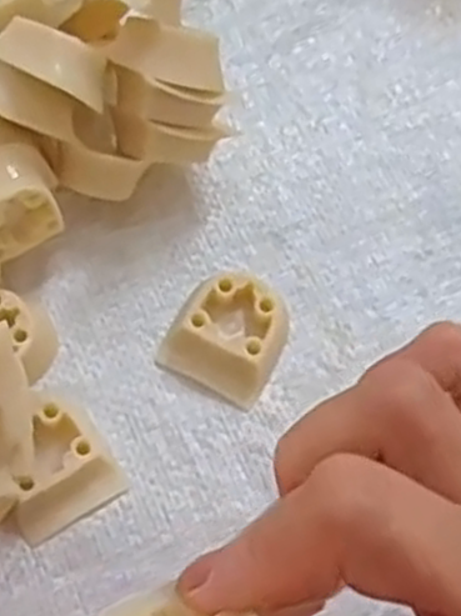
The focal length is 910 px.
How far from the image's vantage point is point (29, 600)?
0.947ft

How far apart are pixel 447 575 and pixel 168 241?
0.205 m

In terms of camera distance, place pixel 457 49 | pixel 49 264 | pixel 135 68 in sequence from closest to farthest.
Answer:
pixel 135 68, pixel 49 264, pixel 457 49

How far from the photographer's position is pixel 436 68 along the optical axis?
394mm

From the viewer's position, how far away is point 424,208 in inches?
14.45

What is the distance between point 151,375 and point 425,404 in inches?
6.45

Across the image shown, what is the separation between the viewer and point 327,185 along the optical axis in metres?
0.365

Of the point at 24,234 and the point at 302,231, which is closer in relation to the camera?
the point at 24,234

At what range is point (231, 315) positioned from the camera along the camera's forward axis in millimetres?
327

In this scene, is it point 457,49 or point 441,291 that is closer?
point 441,291

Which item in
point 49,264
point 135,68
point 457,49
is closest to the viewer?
point 135,68

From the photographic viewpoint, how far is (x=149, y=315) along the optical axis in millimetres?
335

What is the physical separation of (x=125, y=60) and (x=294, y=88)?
0.099 metres

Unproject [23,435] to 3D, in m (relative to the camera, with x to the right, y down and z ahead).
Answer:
(-0.067, 0.041, 0.289)

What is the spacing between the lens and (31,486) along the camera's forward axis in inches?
11.39

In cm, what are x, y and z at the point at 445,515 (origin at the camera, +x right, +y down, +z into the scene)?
(3.7, 3.6, 16.8)

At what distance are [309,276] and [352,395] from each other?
0.572 feet

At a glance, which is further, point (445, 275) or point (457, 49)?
point (457, 49)

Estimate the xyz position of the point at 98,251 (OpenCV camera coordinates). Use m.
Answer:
(-0.050, -0.021, 0.341)

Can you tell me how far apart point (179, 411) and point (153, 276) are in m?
0.053

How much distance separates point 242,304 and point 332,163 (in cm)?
7.9

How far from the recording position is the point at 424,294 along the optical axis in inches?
13.90

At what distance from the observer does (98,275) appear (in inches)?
13.28
